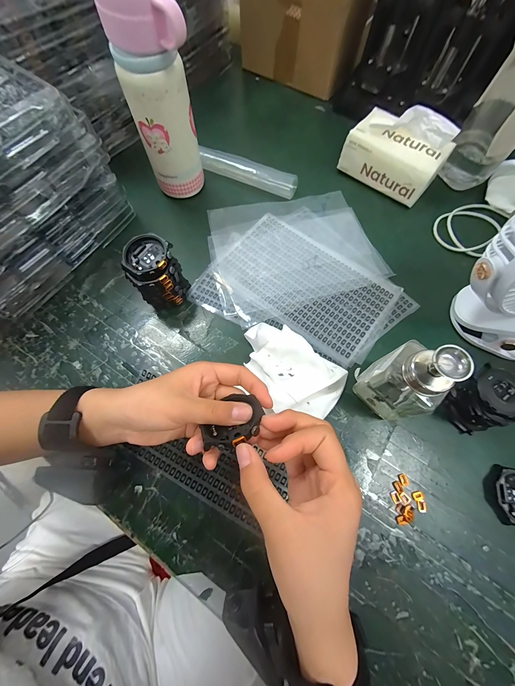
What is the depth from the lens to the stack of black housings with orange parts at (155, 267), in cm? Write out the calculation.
Edge pixels: (137, 236), (170, 308)
True size across the view ≈ 9.8 cm
Size in the image = sqrt((170 - 137)^2 + (308 - 236)^2) = 79 px
Focal length ≈ 250 px
Depth = focal length * true size / size in the image = 250 * 9.8 / 79 = 31.0 cm
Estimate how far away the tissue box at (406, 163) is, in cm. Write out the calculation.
Edge pixels: (350, 129), (435, 177)
True size across the view ≈ 14.8 cm
Size in the image = sqrt((435 - 350)^2 + (177 - 129)^2) = 98 px
Depth = focal length * true size / size in the image = 250 * 14.8 / 98 = 37.8 cm
